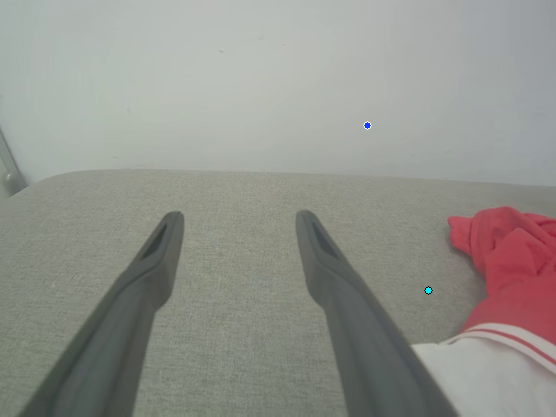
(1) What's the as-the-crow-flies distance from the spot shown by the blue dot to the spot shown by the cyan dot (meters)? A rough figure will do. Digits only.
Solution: 0.44
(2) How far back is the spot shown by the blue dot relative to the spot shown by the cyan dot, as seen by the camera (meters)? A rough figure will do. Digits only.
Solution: 0.36
